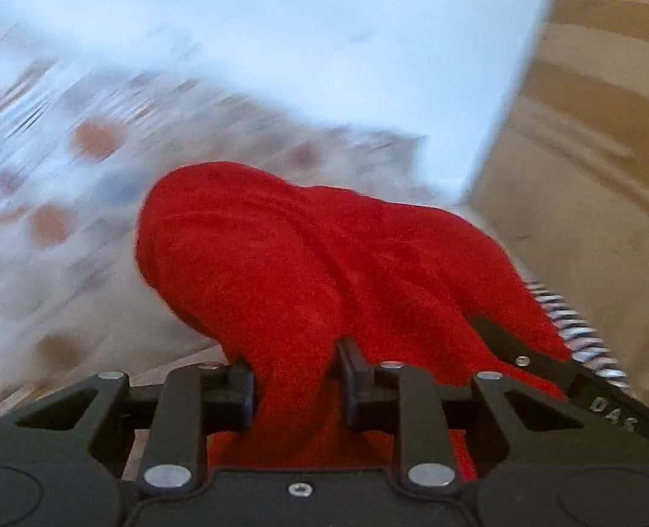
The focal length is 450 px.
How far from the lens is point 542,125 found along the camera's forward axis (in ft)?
4.237

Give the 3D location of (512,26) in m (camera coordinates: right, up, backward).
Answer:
(0.678, 0.826, -1.331)

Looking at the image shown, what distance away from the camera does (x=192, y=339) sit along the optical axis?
375mm

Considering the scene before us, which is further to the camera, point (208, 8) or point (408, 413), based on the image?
point (208, 8)

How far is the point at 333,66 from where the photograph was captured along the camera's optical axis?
1.329m

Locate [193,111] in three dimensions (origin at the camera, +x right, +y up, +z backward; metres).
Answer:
(-0.181, 0.211, -0.582)

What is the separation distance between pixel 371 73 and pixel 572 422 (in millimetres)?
1435

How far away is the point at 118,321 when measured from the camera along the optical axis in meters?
0.356

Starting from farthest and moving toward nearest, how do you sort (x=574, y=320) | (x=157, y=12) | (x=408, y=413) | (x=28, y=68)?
(x=157, y=12), (x=574, y=320), (x=28, y=68), (x=408, y=413)

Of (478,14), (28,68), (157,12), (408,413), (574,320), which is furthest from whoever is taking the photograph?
(478,14)

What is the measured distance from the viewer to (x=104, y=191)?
44.8cm

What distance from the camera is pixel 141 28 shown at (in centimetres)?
115.4

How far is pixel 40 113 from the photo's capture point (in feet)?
1.448

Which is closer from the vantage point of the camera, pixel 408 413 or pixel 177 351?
pixel 408 413

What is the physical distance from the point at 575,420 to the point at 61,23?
60.70 inches

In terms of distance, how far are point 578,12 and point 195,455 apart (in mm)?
1638

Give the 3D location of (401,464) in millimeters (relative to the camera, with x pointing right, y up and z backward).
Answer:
(13, -32, -67)

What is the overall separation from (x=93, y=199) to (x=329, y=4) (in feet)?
3.623

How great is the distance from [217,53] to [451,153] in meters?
0.881

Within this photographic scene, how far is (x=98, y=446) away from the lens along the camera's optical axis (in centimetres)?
7.0

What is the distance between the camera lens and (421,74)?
1.385 metres

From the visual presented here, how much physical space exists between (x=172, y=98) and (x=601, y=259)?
3.414 ft
